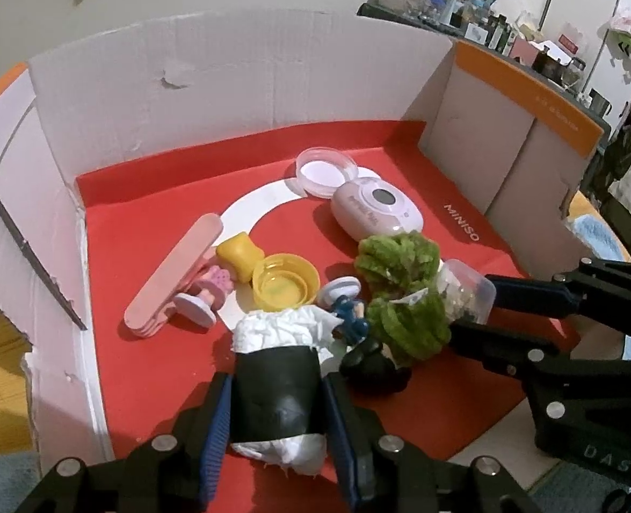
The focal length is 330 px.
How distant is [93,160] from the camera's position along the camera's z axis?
15.1 centimetres

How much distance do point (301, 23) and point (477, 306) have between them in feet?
0.59

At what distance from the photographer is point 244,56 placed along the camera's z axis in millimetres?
159

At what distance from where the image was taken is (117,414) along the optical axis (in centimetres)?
10.4

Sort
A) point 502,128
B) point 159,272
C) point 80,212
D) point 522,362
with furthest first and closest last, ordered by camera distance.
1. point 502,128
2. point 80,212
3. point 159,272
4. point 522,362

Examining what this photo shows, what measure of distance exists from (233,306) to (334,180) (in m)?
0.11

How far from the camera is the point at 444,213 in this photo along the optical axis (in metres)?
0.22

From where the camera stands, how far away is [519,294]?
0.15 m

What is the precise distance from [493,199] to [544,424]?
180mm

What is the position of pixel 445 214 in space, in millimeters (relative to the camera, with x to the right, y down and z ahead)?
(91, -31, 217)

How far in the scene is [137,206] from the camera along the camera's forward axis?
7.01 inches

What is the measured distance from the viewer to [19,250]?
0.08 m

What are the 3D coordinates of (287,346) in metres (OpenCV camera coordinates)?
(-0.010, 0.032, 0.116)

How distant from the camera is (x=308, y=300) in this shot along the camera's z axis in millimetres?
143

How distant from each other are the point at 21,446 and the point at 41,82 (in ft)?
0.58

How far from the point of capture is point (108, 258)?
15.3 cm

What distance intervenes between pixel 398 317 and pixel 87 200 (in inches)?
7.28

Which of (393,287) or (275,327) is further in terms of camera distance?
(393,287)

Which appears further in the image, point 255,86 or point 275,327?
point 255,86

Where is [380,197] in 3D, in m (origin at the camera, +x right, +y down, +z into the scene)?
(0.036, -0.033, 0.179)

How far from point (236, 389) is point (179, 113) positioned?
0.492 feet

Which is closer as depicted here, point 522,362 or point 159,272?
point 522,362

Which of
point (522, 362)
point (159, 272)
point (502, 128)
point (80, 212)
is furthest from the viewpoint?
point (502, 128)
